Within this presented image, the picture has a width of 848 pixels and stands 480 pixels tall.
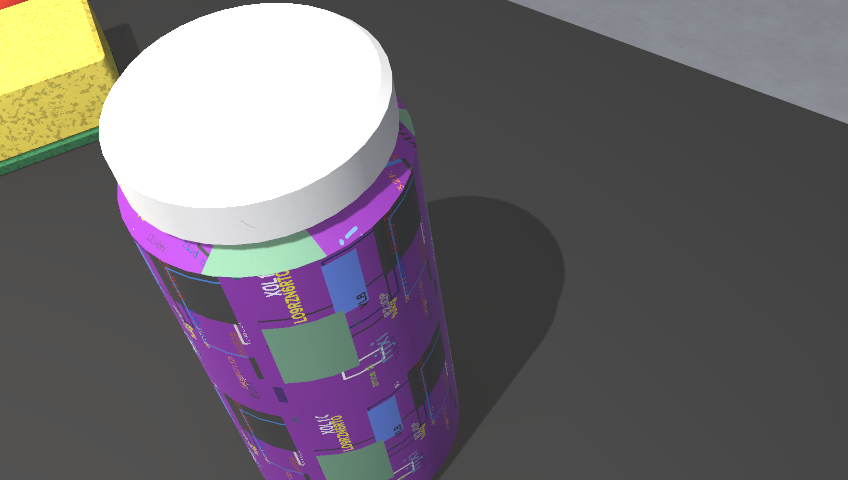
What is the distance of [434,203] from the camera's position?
0.36 m

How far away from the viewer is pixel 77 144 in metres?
0.40

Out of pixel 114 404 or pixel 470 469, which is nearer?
pixel 470 469

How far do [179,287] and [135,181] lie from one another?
0.03m

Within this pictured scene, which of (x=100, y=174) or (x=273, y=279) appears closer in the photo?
(x=273, y=279)

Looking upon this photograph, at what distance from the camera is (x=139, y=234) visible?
0.648 feet

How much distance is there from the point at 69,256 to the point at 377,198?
0.21 meters

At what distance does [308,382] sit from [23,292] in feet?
0.60

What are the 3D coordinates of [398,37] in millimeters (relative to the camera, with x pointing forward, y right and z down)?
(427, -12, -92)

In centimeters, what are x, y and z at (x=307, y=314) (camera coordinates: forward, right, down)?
(20.0, -2.5, 1.6)

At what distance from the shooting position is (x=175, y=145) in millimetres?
186

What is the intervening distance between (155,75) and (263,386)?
0.247ft

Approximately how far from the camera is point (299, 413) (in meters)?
0.23

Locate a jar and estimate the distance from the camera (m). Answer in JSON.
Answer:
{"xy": [291, 237], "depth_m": 0.188}

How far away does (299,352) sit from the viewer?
210 mm

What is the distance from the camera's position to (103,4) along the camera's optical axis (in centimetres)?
46.9

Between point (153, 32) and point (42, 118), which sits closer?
point (42, 118)

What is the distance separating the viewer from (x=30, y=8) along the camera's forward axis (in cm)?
40.3
